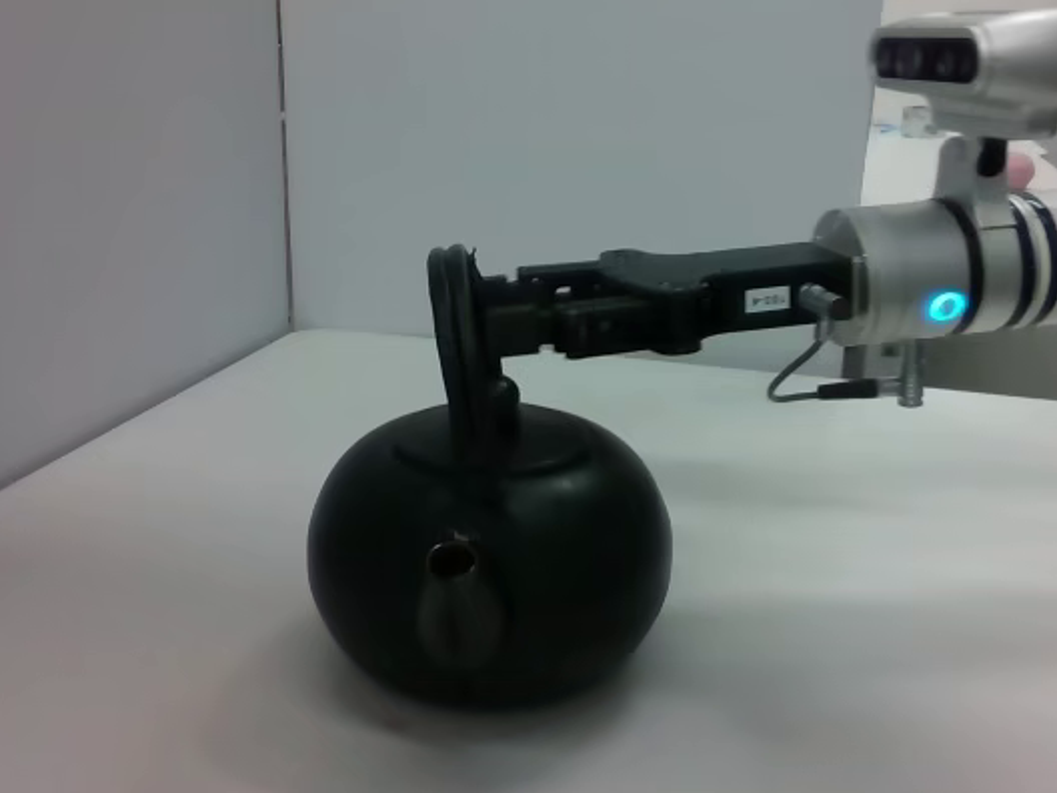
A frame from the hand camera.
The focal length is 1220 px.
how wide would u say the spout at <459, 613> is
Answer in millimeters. 25mm
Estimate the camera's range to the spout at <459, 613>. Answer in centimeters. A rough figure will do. 39cm
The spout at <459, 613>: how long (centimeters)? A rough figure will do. 4cm
